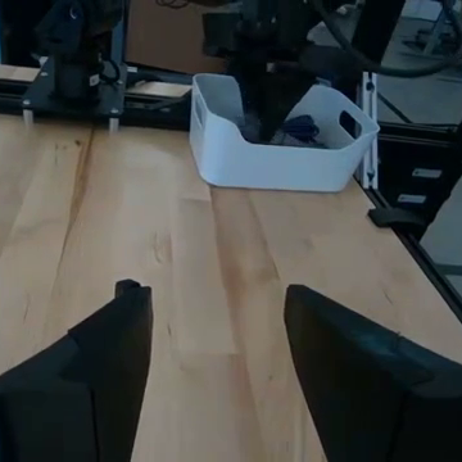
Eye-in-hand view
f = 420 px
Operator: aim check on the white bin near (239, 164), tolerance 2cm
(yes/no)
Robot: No
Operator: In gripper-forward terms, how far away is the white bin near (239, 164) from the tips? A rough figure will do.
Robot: 35cm
